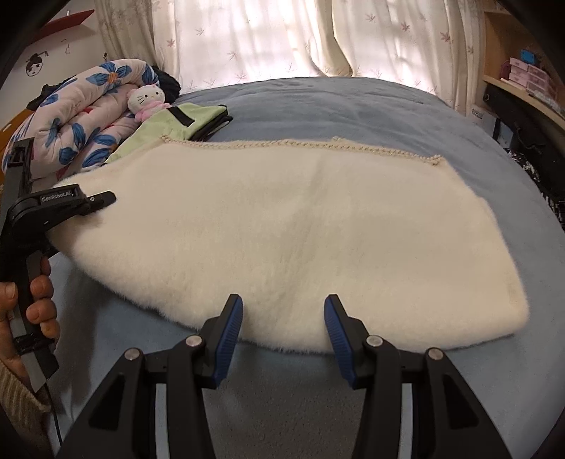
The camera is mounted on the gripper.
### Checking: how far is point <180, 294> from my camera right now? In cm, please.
13.9cm, roughly.

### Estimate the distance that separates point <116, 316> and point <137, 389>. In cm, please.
Around 16.6cm, point to point.

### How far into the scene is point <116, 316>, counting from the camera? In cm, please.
Looks like 15.8cm.

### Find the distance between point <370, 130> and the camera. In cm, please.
37.8cm.

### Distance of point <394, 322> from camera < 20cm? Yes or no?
Yes.

